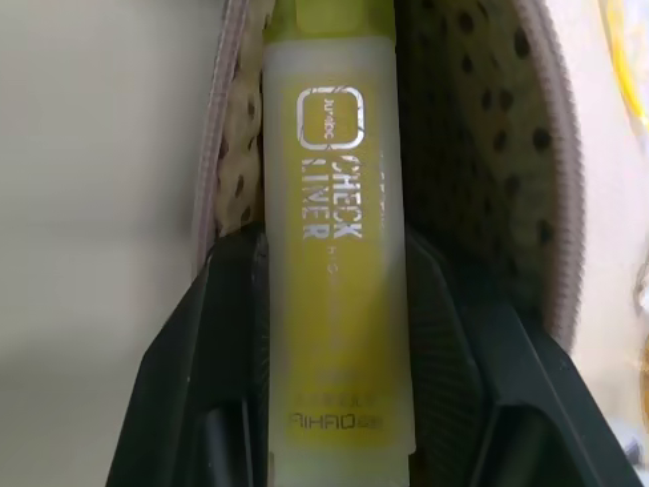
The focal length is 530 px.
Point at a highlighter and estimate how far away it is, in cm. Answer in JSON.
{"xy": [331, 226], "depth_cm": 8.6}
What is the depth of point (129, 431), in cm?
5.7
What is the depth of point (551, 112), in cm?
6.7
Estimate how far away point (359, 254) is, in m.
0.085
